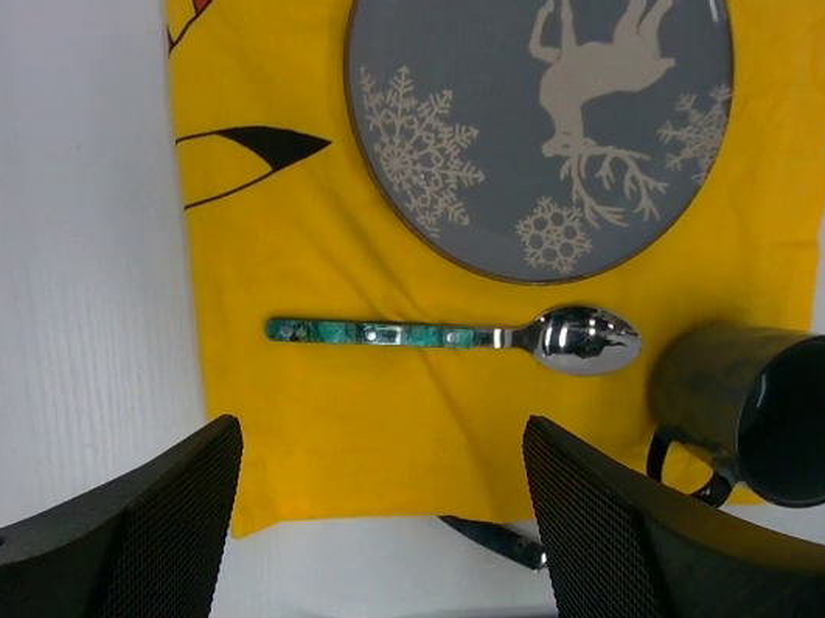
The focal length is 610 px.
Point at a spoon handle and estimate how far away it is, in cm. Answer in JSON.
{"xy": [280, 329], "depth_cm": 33.0}
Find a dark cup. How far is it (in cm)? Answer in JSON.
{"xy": [782, 410], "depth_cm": 36.9}
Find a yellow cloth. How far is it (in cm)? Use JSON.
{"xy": [356, 430], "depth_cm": 34.9}
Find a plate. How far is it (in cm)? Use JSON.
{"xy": [539, 123], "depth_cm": 33.2}
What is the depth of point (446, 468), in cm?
35.9
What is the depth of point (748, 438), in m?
0.380
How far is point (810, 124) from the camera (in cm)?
35.6
